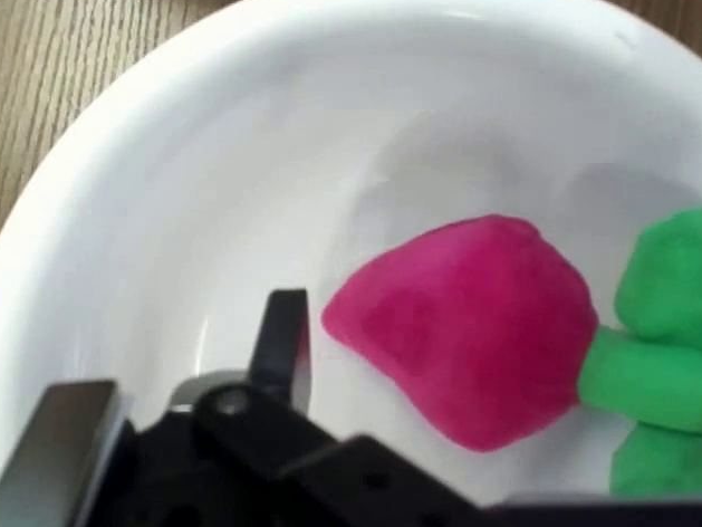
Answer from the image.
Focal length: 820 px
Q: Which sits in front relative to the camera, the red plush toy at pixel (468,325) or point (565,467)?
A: red plush toy at pixel (468,325)
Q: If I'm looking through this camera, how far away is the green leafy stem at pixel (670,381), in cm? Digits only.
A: 19.3
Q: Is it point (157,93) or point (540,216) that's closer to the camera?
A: point (157,93)
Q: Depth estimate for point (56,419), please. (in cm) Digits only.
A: 10.9
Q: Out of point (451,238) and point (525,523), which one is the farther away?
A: point (451,238)
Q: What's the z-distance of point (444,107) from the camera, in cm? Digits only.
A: 23.8
